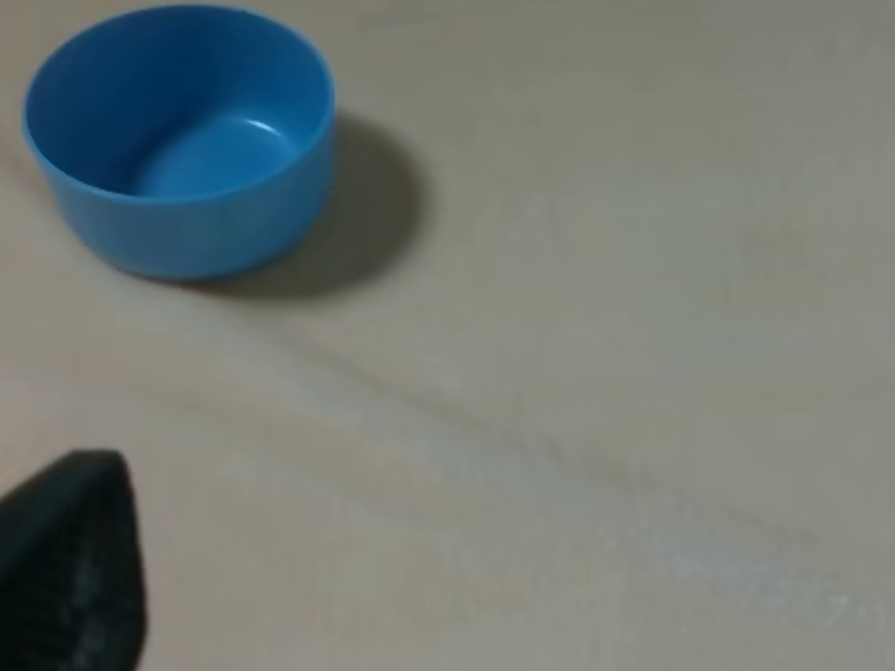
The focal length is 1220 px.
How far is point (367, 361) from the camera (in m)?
0.456
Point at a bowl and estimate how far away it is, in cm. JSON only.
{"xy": [176, 123], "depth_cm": 52.1}
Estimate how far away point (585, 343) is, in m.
0.472
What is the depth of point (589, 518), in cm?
42.1
